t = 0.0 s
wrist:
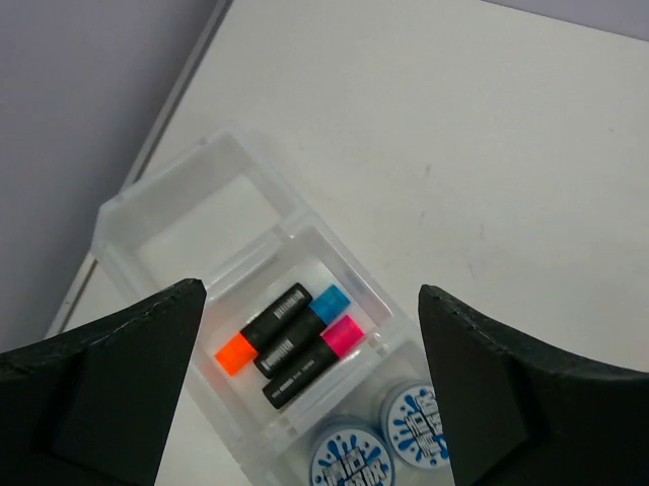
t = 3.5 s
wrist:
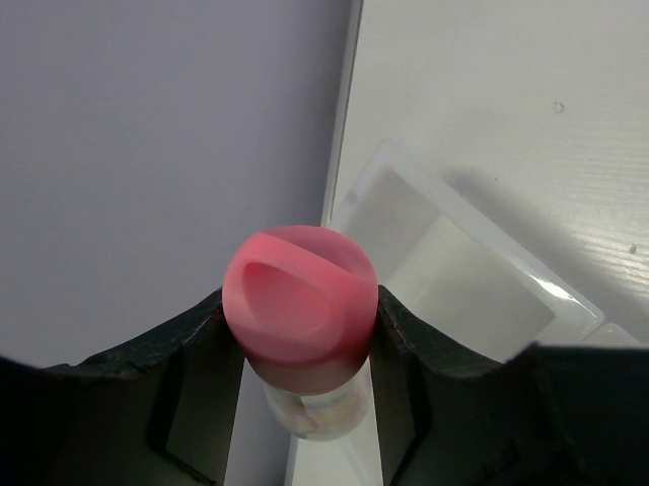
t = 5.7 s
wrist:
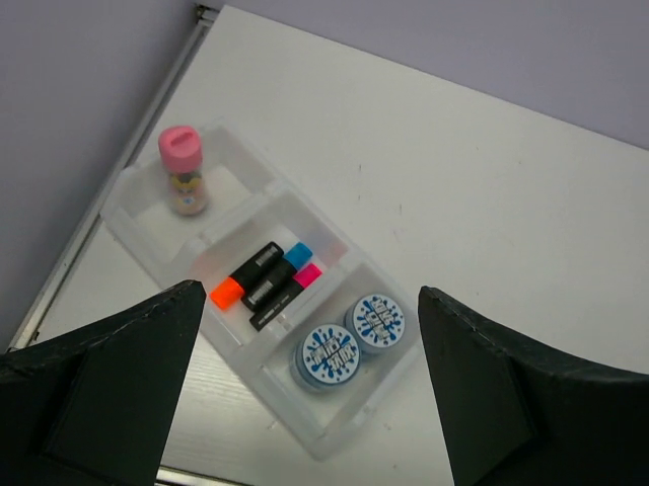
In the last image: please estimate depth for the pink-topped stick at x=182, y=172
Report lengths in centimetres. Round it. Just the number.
42
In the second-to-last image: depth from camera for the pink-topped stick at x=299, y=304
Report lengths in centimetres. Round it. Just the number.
11
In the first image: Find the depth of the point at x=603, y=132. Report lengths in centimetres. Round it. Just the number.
46
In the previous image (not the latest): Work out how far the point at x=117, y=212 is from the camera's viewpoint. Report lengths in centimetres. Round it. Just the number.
26
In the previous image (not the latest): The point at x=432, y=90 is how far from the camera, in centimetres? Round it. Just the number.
27
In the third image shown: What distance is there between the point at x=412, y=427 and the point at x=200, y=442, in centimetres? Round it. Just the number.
23
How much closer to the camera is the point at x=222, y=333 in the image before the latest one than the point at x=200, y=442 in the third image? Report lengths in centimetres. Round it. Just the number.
30
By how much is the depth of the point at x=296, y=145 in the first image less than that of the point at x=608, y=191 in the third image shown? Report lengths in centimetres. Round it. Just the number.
25
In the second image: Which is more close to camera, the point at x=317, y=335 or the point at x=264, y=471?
point at x=317, y=335
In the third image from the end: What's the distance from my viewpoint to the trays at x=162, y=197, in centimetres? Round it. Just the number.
37
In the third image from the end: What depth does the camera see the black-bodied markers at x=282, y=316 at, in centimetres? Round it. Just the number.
37
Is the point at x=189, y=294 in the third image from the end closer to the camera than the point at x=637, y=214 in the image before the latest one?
Yes.
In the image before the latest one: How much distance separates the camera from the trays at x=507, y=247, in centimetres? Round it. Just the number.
15
